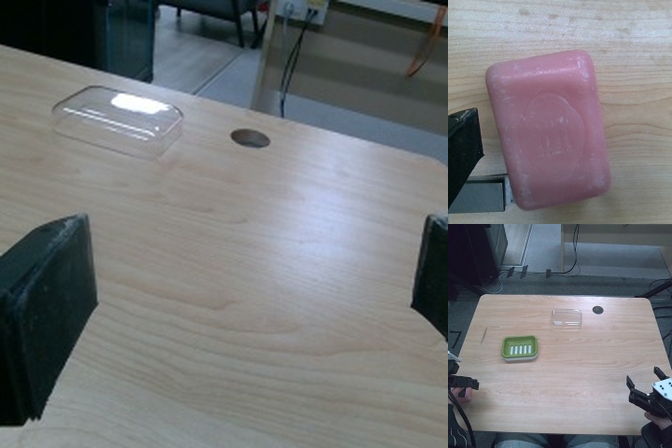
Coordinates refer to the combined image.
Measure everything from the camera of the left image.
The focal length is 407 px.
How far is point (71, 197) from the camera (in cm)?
35.5
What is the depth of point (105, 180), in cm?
38.2
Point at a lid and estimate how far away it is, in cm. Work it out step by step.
Position in the image: (118, 118)
Opposite edges: (54, 104), (178, 137)
Span in pixels = sqrt((178 - 54)**2 + (137 - 104)**2) = 128 px
Actual span ~ 13.7 cm
Depth = focal length * actual span / span in pixels = 407 * 13.7 / 128 = 43.6 cm
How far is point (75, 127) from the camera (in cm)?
43.6
